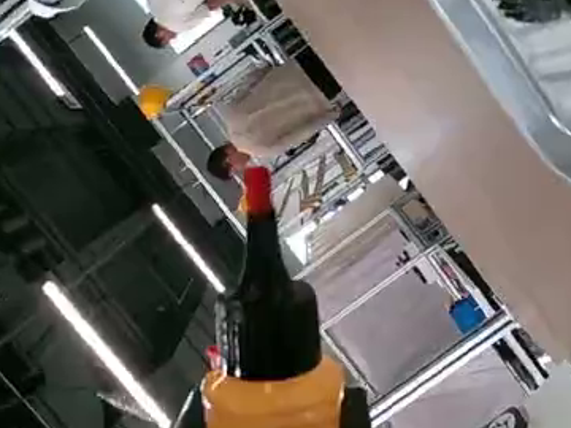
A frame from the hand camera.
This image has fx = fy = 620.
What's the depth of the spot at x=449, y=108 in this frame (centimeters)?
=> 44.5
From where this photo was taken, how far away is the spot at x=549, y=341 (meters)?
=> 0.912
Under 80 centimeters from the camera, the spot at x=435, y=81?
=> Yes
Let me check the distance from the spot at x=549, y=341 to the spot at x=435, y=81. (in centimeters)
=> 63.9
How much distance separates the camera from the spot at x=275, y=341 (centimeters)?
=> 12.7
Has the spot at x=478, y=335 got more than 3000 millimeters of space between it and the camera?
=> No
